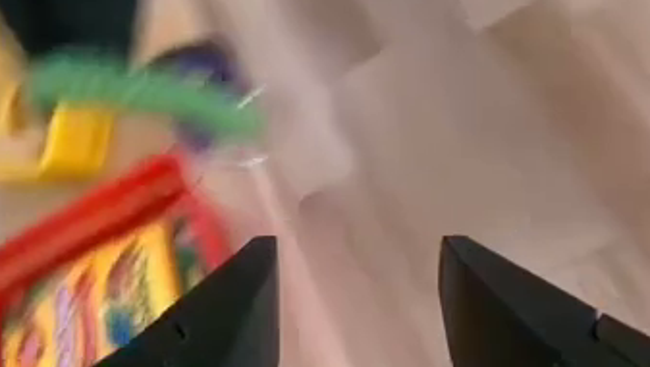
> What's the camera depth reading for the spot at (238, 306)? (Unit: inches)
3.1 in
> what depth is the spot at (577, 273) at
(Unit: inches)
10.7 in
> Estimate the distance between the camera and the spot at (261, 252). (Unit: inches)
3.9 in
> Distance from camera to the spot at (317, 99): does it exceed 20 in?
No
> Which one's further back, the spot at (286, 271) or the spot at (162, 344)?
The spot at (286, 271)
